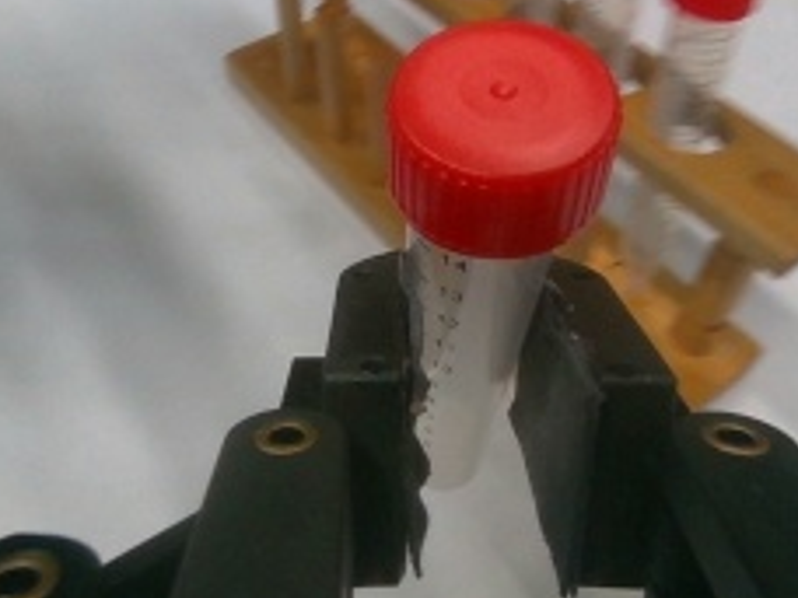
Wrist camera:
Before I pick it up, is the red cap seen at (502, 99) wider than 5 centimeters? no
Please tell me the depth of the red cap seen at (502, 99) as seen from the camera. 66 millimeters
